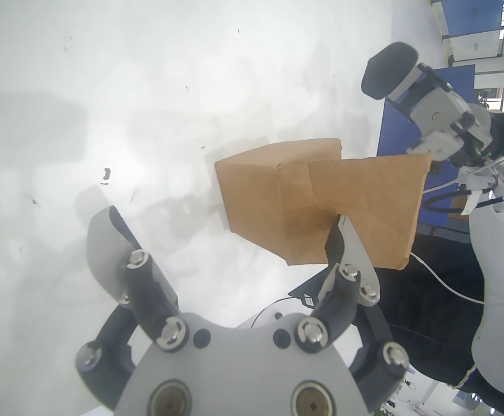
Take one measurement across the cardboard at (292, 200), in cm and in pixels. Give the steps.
Real size ≈ 14.5 cm
Edges: (222, 198), (419, 206)
Apparent size = sqrt((419 - 222)^2 + (206 - 198)^2) = 197 px
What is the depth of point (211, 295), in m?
0.21
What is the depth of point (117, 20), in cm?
11.0
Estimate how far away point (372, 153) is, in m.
0.41
